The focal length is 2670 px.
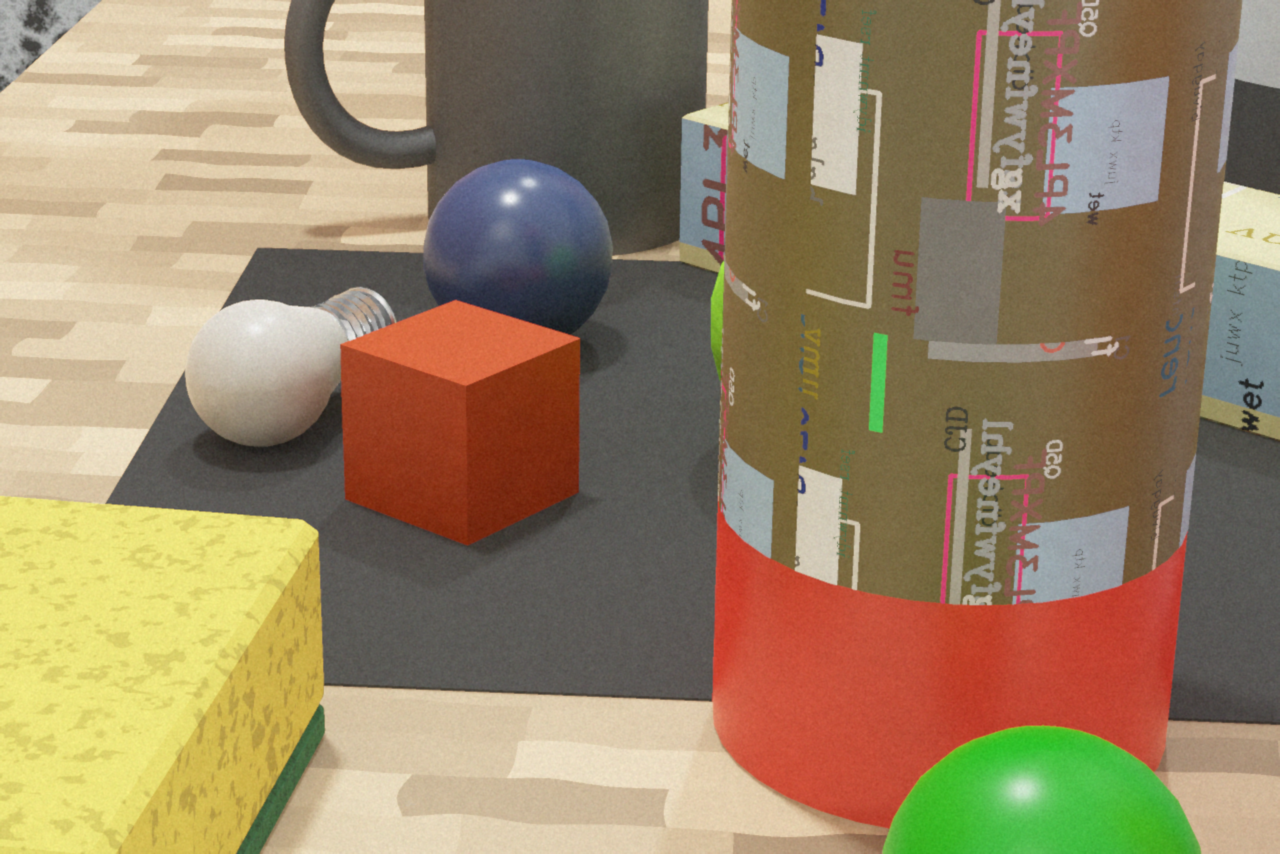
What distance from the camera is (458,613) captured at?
483 millimetres

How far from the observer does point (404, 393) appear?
0.508 m

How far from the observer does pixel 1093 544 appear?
1.312 feet

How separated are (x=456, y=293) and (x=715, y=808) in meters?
0.194

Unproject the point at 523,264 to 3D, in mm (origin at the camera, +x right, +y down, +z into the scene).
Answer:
(-25, -35, 580)

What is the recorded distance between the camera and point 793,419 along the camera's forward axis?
40.1 cm

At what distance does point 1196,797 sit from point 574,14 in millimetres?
287

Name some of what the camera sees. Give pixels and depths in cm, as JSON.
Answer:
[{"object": "cube", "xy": [460, 420], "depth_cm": 50.1}]

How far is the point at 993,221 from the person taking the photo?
1.234ft

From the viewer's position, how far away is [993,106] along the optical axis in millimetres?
370

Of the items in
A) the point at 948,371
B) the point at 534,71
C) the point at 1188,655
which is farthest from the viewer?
the point at 534,71

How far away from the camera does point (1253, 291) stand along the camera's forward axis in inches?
21.86

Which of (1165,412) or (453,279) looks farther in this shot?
(453,279)

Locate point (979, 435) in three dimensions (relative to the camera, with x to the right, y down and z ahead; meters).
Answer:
(0.050, 0.001, 0.389)

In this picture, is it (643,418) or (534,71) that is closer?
(643,418)

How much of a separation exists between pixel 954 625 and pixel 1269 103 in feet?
1.041

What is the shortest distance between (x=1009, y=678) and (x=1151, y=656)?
29 mm

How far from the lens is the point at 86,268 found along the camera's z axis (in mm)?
655
